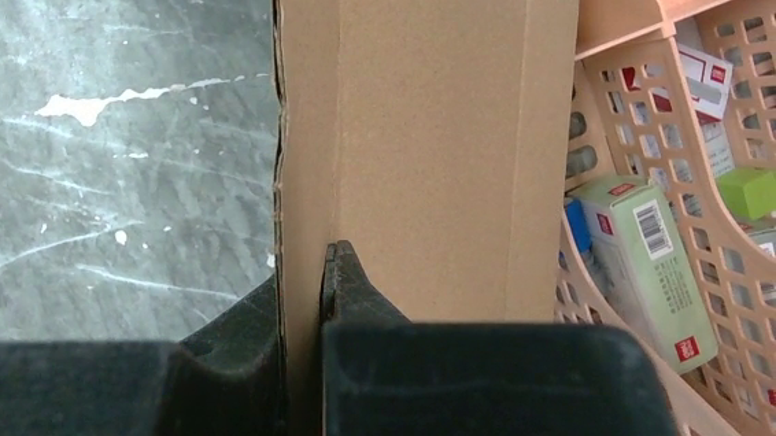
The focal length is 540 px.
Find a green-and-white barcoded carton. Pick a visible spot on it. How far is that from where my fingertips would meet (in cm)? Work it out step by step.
Where the fingertips would meet: pixel (336, 243), depth ≈ 14.9 cm
Green-and-white barcoded carton: pixel (636, 241), depth ≈ 30.2 cm
Forward = object depth - fingertip depth = 30.2 - 14.9 = 15.3 cm
Right of the fingertips ≈ 16.6 cm
Down from the fingertips ≈ 1.7 cm
Straight-line distance = sqrt(forward^2 + right^2 + down^2) = sqrt(15.3^2 + 16.6^2 + 1.7^2) = 22.6 cm
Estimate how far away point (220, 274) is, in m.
0.34
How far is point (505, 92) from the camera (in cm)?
19.0
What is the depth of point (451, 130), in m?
0.18
